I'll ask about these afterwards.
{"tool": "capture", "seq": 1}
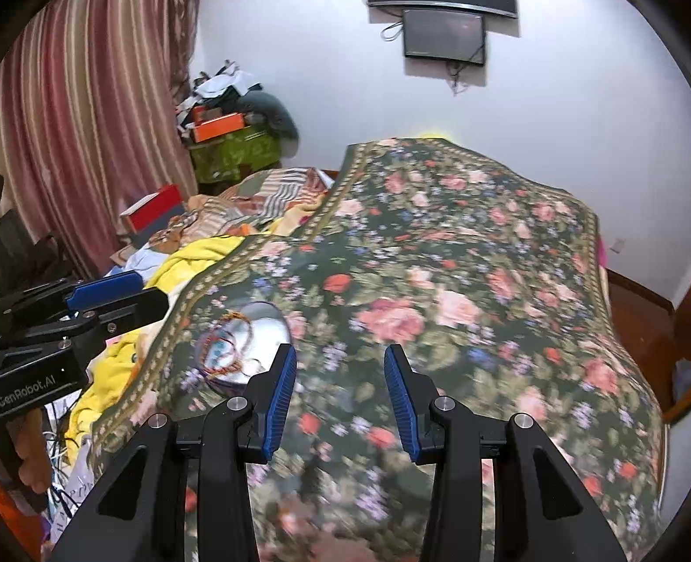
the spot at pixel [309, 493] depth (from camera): 161 mm.
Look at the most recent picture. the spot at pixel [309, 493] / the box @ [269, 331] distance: 154 mm.
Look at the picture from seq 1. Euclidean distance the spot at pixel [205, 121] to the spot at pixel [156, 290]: 1568 mm.
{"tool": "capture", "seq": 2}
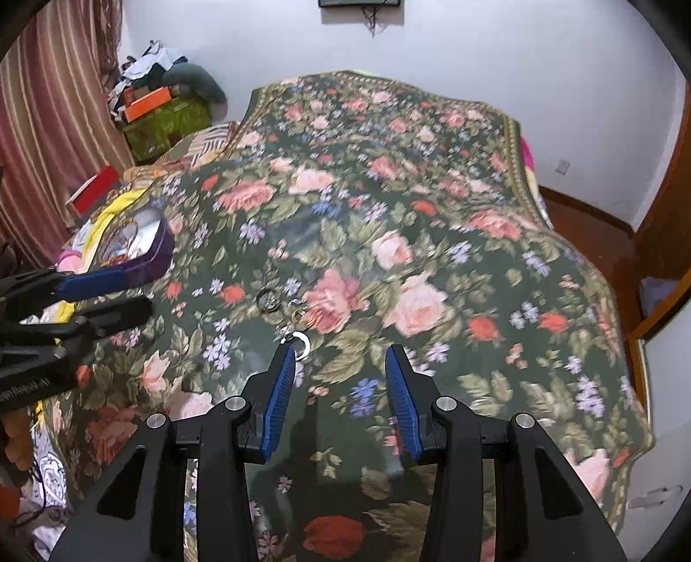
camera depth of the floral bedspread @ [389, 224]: 235 mm.
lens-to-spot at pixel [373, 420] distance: 122 mm.
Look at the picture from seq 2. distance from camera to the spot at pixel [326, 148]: 396 mm.
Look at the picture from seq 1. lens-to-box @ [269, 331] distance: 252 mm.
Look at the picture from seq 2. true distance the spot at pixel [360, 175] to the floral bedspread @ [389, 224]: 121 mm.
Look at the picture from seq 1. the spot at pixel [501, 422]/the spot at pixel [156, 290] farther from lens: The spot at pixel [156, 290].
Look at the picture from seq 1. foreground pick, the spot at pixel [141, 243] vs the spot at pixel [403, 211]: The spot at pixel [403, 211].
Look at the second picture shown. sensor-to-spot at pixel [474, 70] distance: 939 mm.
